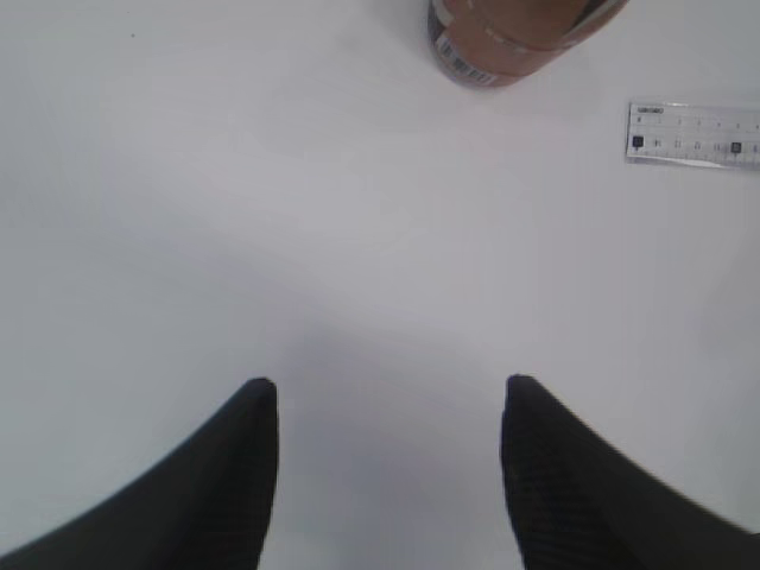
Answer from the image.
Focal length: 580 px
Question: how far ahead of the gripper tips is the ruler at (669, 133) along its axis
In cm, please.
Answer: 19.0 cm

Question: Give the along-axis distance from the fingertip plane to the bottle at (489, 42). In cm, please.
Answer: 12.9 cm

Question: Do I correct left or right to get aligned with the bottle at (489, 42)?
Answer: right

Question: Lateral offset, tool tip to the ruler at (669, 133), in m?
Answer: right by 0.136 m

